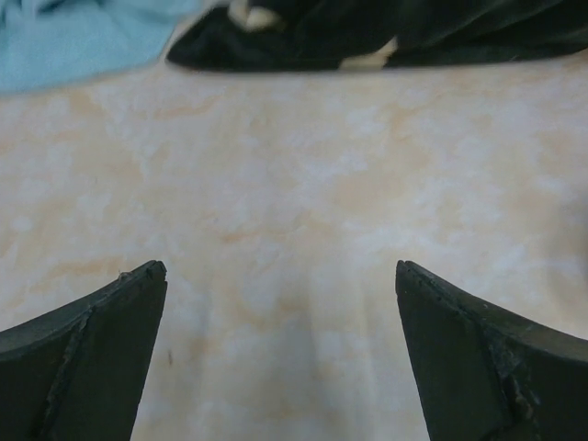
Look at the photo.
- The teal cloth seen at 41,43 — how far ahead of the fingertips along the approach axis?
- 0.286 metres
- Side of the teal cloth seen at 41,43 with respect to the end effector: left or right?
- left
